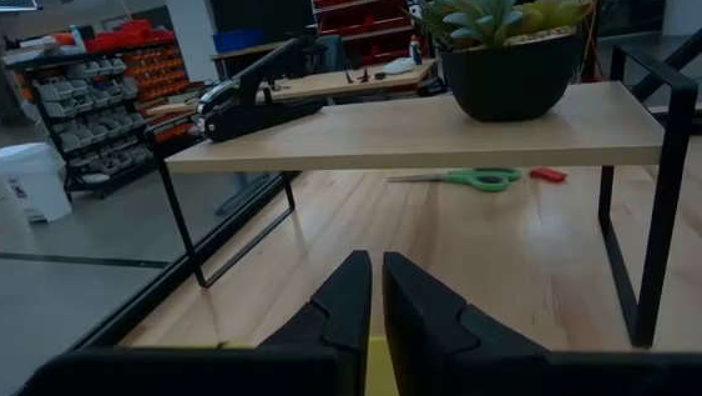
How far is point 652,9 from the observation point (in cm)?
377.0

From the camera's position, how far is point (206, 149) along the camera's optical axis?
1.323ft

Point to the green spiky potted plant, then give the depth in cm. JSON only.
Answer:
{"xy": [500, 38], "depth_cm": 27.8}

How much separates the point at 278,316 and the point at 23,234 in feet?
12.04

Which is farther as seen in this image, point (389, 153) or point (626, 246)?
point (626, 246)

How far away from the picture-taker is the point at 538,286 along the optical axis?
35.8cm

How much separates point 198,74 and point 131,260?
3045 mm

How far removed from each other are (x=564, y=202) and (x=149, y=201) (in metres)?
3.42

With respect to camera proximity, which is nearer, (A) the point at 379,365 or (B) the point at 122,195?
(A) the point at 379,365

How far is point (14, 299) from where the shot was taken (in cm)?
221.0

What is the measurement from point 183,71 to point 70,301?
125.43 inches

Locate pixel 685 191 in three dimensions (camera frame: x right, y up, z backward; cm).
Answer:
(38.7, 0.7, -46.9)

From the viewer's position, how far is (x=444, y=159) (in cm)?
27.8

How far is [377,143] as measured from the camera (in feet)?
1.06

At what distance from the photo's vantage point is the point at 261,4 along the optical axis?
459.8cm

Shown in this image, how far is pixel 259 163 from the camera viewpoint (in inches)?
13.47

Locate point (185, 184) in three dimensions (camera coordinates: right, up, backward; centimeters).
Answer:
(-148.4, 12.2, -358.2)
